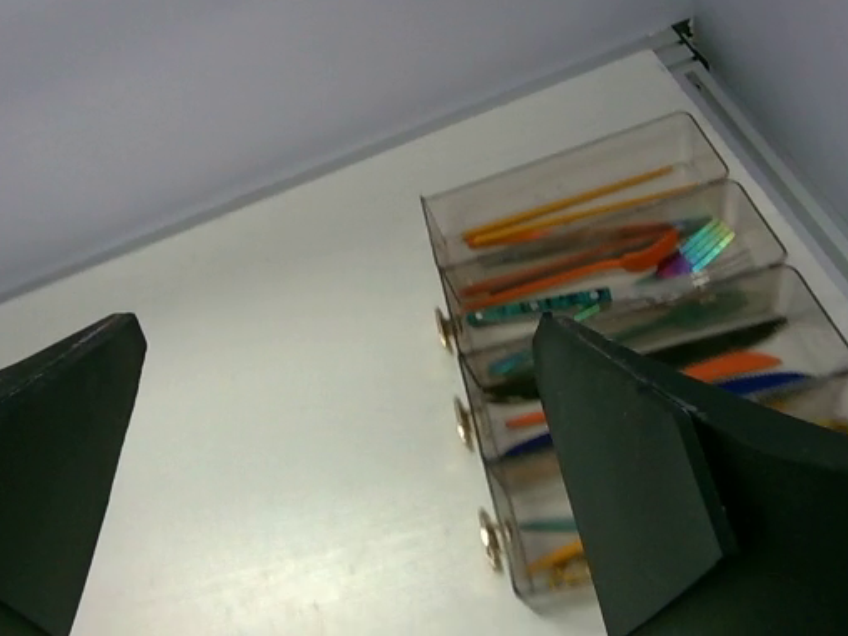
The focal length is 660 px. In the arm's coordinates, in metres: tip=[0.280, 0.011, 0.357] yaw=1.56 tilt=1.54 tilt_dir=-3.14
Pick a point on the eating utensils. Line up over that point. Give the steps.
Eating utensils: at (556, 276)
Spot straight below the gripper: (554, 607)
Error right in the picture ≈ 0.049 m
Error up in the picture ≈ 0.238 m
Picture right, in the arm's axes = (cos(yaw), sin(yaw)) = (cos(1.56), sin(1.56)) = (0.011, 1.000)
Picture up, in the arm's axes = (-sin(yaw), cos(yaw)) = (-1.000, 0.011)
Move = error right · picture right + error up · picture up = 0.049 · (0.011, 1.000) + 0.238 · (-1.000, 0.011) = (-0.237, 0.052) m
Target = tip + move = (0.280, 0.011) + (-0.237, 0.052) = (0.043, 0.063) m
Distance to move = √((-0.237)² + 0.052²) = 0.243 m
Lined up already (within 0.02 m)? 0.243 ≥ 0.02, so no
